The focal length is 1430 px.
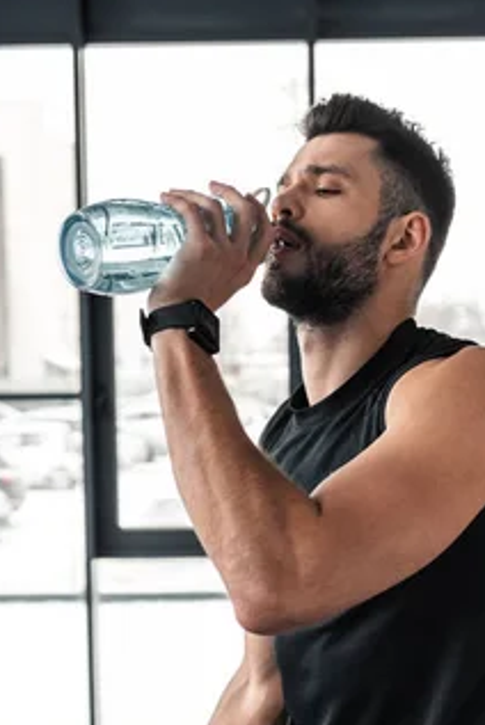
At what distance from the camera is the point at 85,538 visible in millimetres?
5600

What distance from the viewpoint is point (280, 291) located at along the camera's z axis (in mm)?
1495

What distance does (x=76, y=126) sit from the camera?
18.0 feet

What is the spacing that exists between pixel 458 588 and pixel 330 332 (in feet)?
1.10

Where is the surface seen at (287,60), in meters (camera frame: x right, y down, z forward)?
(0.17, -1.15, 5.57)

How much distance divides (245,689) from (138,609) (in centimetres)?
437

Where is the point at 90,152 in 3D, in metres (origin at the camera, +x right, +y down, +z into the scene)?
(-0.57, -0.79, 5.53)

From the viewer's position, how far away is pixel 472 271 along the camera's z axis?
554cm

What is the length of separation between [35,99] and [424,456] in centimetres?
456

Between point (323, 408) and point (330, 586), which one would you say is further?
point (323, 408)

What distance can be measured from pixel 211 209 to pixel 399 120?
1.13ft

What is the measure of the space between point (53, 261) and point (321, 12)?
4.60 ft

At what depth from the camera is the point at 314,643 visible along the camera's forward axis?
1.41m

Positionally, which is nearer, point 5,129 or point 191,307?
point 191,307

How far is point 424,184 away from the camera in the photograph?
5.19 feet

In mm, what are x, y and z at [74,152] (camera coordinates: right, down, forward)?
(-631, -788, 5505)

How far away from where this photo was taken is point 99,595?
5.65m

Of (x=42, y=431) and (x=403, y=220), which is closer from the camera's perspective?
(x=403, y=220)

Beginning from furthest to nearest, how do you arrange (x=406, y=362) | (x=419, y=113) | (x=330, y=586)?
1. (x=419, y=113)
2. (x=406, y=362)
3. (x=330, y=586)

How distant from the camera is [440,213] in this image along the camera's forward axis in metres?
1.61

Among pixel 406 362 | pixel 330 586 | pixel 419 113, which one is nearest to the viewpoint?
pixel 330 586

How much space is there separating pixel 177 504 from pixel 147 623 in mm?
674

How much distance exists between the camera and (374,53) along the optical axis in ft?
18.2
